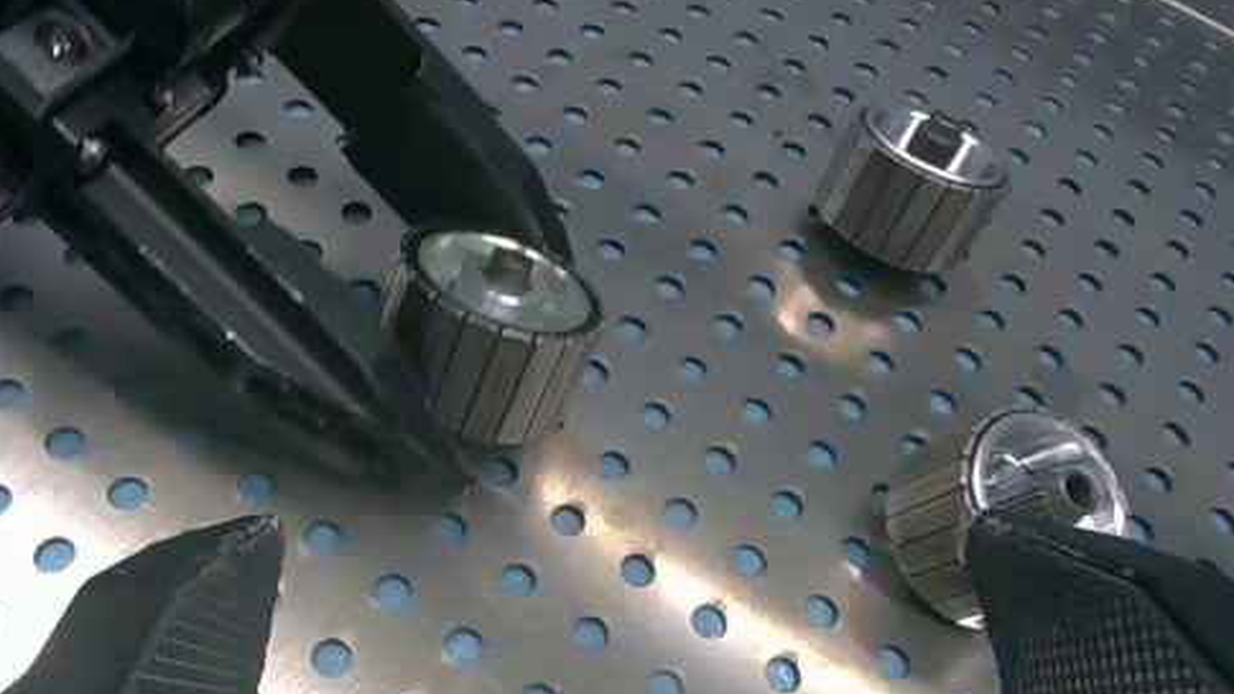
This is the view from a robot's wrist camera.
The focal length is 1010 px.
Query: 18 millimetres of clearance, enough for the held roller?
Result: No
